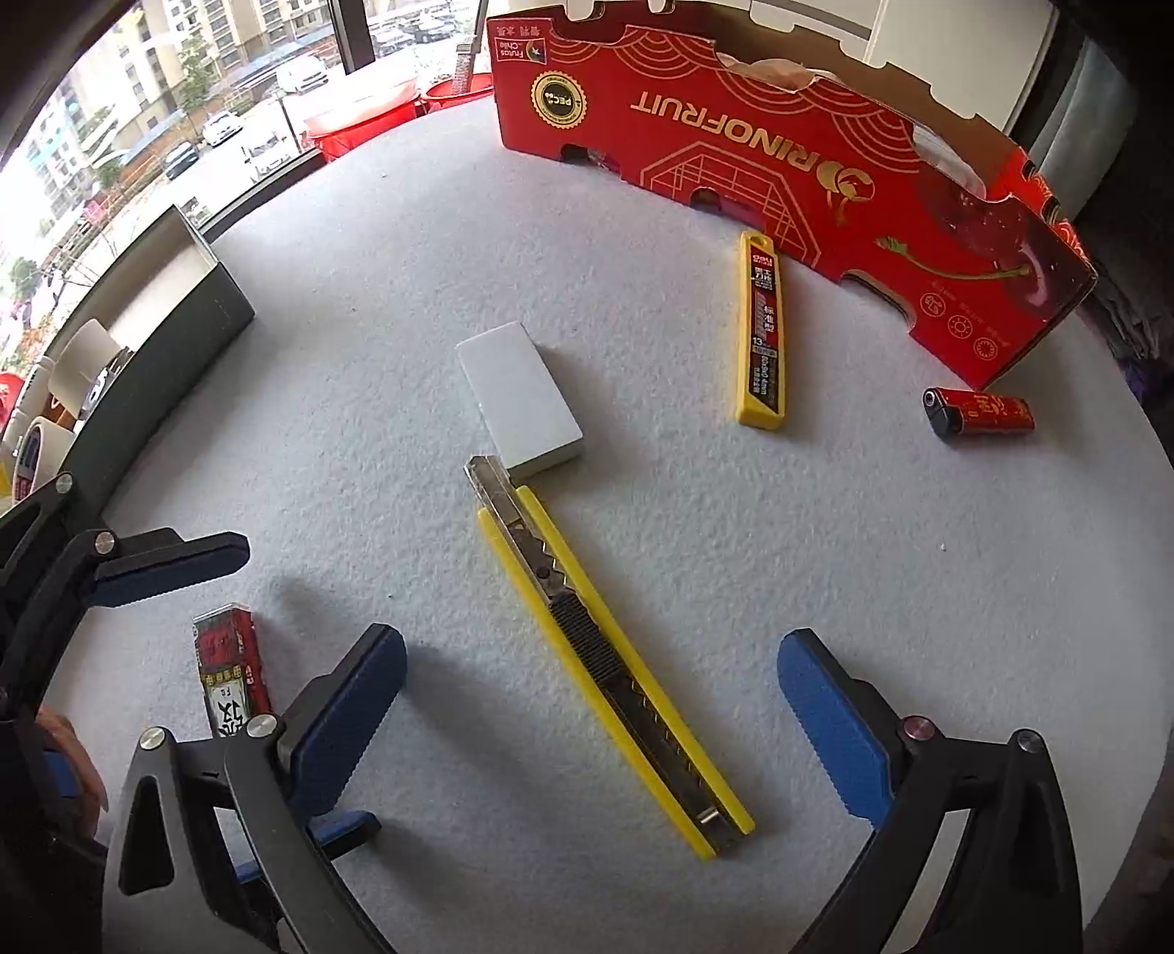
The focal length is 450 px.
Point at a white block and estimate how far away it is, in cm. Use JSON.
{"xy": [522, 404], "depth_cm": 12.5}
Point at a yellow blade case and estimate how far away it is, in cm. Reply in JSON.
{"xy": [764, 331], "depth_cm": 13.9}
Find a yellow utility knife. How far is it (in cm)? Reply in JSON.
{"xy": [610, 661], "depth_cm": 10.3}
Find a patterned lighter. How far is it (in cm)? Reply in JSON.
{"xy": [228, 668], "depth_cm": 9.6}
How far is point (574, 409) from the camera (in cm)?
13.6
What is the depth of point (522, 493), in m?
0.121
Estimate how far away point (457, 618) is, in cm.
11.4
